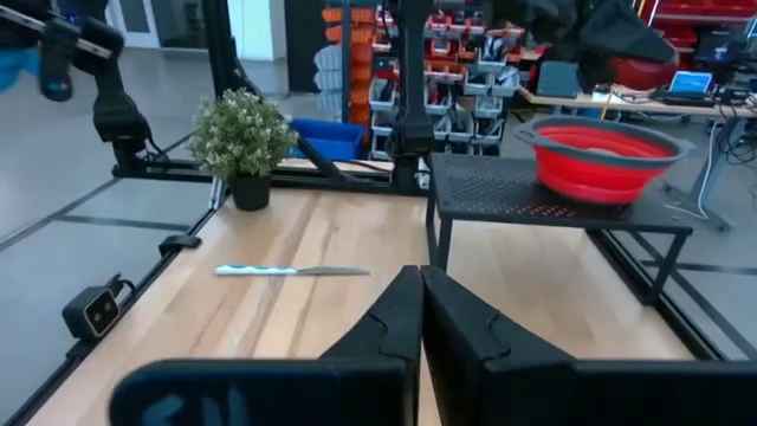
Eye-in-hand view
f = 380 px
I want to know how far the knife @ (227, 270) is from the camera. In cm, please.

~56.6 cm

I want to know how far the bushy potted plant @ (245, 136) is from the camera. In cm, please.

~63.0 cm

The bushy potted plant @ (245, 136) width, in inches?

~5.4 in

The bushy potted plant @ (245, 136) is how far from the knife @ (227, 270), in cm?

~22.1 cm

